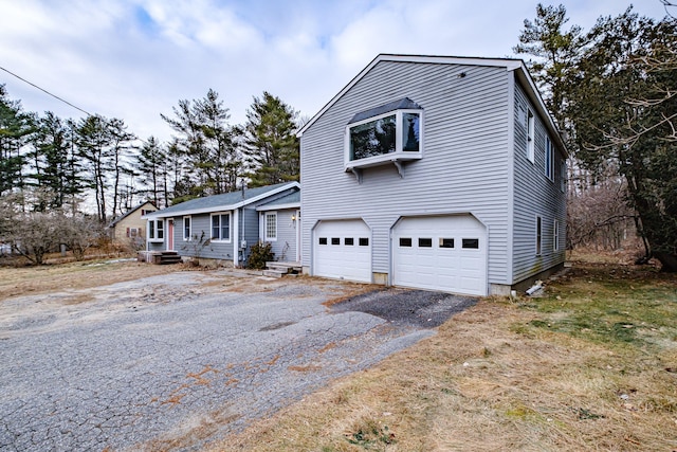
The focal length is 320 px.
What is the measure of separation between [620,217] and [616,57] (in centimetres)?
718

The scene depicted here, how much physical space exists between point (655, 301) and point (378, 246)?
660 cm

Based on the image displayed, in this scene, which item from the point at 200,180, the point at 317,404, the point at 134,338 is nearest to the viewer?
the point at 317,404

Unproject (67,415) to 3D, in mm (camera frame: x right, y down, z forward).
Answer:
(-2403, 1677, 2791)

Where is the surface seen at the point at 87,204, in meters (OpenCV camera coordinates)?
(-24.25, -2.04, 30.42)

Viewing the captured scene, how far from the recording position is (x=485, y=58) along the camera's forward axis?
24.9 feet

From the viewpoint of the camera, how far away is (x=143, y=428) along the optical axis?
261 centimetres

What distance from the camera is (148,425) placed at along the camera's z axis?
2.66 meters

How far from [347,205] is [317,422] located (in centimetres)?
794

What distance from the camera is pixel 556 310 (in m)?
6.43

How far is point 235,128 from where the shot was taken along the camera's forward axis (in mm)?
27516

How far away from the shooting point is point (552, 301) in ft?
23.9

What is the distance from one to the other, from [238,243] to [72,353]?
10.0 meters

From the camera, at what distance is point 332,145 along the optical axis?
10656 mm

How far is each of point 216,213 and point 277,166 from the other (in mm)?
11887

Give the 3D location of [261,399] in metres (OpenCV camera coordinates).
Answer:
(-0.74, 1.68, 3.05)

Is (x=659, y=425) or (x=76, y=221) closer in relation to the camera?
(x=659, y=425)

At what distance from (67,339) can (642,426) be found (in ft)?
23.3

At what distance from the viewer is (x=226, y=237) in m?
15.2

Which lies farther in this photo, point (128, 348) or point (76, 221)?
point (76, 221)

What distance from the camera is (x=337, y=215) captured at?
10.5 m

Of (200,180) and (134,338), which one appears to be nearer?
(134,338)

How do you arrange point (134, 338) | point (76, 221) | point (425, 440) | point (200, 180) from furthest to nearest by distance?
point (200, 180), point (76, 221), point (134, 338), point (425, 440)
